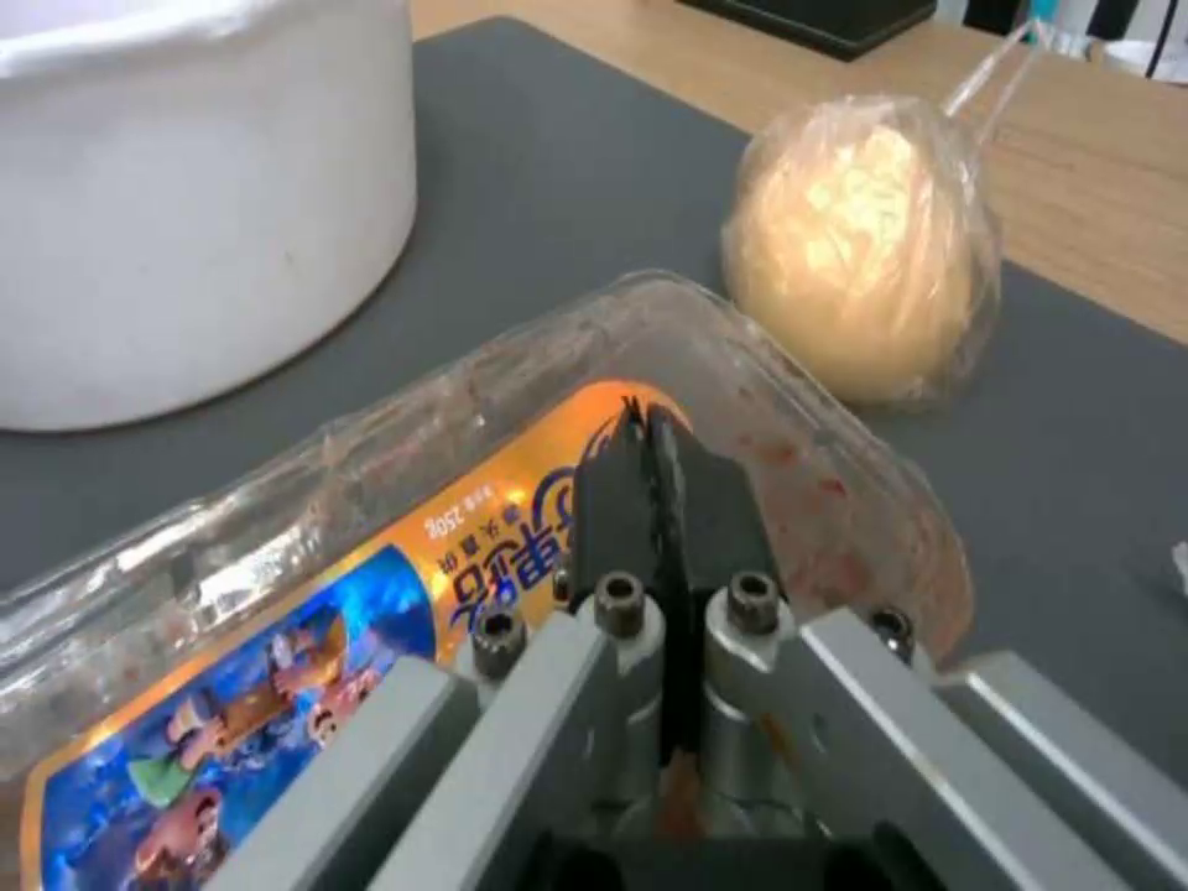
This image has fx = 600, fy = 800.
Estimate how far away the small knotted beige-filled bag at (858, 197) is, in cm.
17.9
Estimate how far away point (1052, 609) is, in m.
0.153
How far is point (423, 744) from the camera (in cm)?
7.2
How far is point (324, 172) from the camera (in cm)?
19.9
